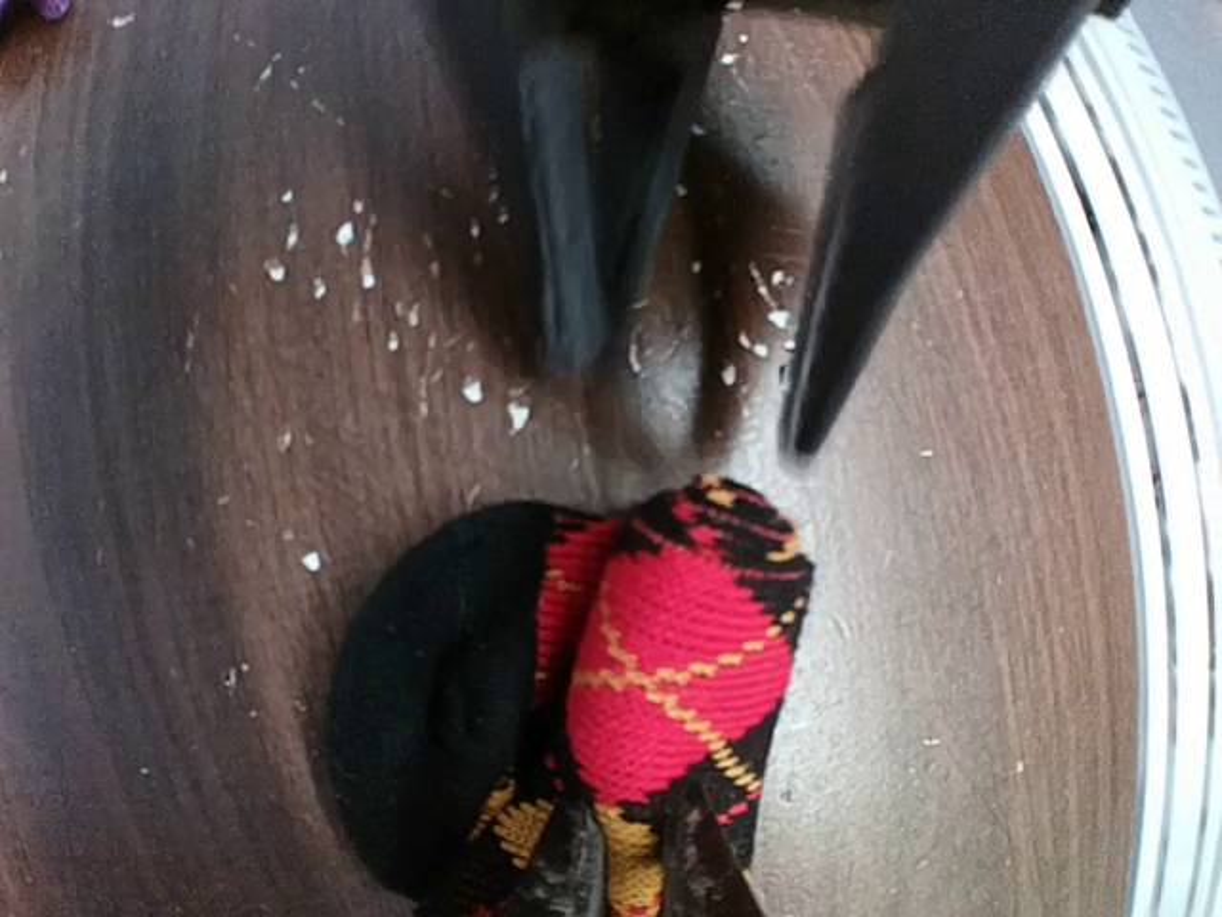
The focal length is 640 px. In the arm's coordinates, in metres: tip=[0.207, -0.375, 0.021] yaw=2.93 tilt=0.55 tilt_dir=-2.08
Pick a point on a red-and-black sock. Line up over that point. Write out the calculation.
Red-and-black sock: pixel (667, 667)
Going straight down, the gripper lands at: (635, 811)
Gap right in the picture ~ 0.000 m
Gap up in the picture ~ 0.027 m
Picture right, in the arm's axes = (cos(yaw), sin(yaw)) = (cos(2.93), sin(2.93)) = (-0.978, 0.210)
Picture up, in the arm's axes = (-sin(yaw), cos(yaw)) = (-0.210, -0.978)
Move = gap right * picture right + gap up * picture up = 0.000 * (-0.978, 0.210) + 0.027 * (-0.210, -0.978) = (-0.006, -0.026) m
New position = tip + move = (0.207, -0.375) + (-0.006, -0.026) = (0.201, -0.401) m
Length of the move = sqrt((-0.006)**2 + (-0.026)**2) = 0.027 m
Lined up before moving (within 0.02 m)? 0.027 >= 0.02, so no
